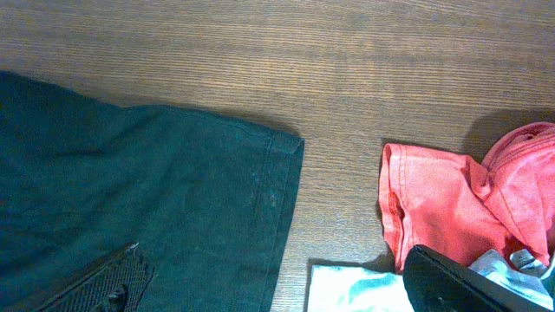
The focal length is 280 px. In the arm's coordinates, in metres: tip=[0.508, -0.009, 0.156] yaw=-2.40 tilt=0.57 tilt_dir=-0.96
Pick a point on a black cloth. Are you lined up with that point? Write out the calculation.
Black cloth: at (165, 177)
Spot straight below the gripper: (261, 218)
Gap right in the image: about -0.085 m
Gap up in the image: about 0.036 m
Image right, in the arm's axes = (cos(yaw), sin(yaw)) = (cos(-2.40), sin(-2.40)) = (-0.737, -0.675)
Image up, in the arm's axes = (-sin(yaw), cos(yaw)) = (0.675, -0.737)
Move = gap right * image right + gap up * image up = -0.085 * (-0.737, -0.675) + 0.036 * (0.675, -0.737) = (0.087, 0.031) m
Target = tip + move = (0.508, -0.009) + (0.087, 0.031) = (0.595, 0.022) m
Length of the move = sqrt(0.087^2 + 0.031^2) = 0.092 m
Lined up (within 0.02 m)? 0.092 >= 0.02, so no
